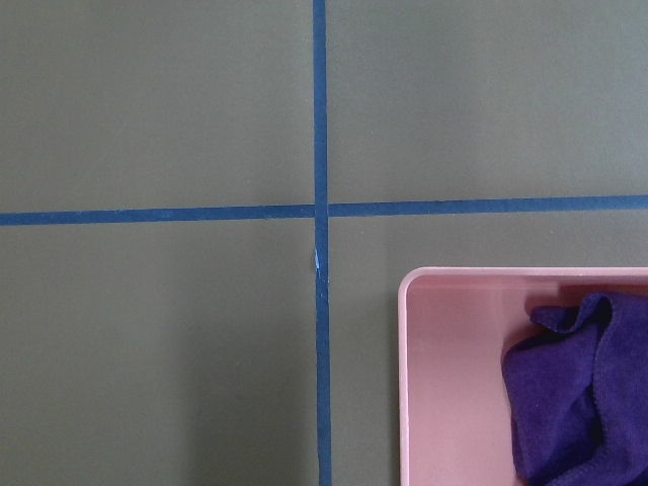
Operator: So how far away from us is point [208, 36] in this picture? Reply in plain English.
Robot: The distance from the camera to point [208, 36] is 377 mm.
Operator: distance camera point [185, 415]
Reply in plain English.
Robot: In camera coordinates, point [185, 415] has a depth of 352 mm.
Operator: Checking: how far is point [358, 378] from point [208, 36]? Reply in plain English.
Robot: The vector from point [358, 378] to point [208, 36] has a length of 293 mm.
